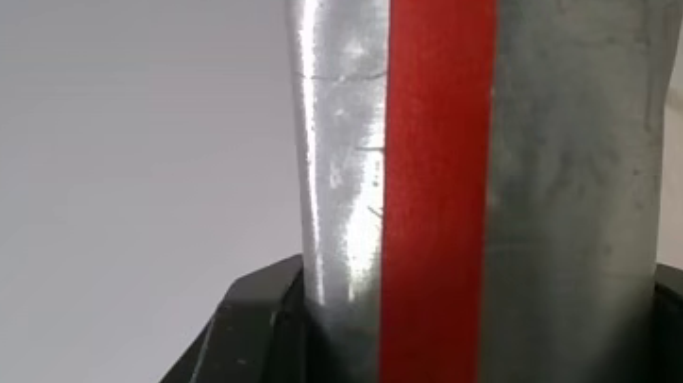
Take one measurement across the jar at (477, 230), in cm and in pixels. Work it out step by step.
Physical span ≈ 3.7 cm
Endpoints: (304, 230), (657, 230)
Span in the image = 657 − 304 = 353 px
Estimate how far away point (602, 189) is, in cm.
7.1
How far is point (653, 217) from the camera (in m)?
0.077
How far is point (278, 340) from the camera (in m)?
0.076
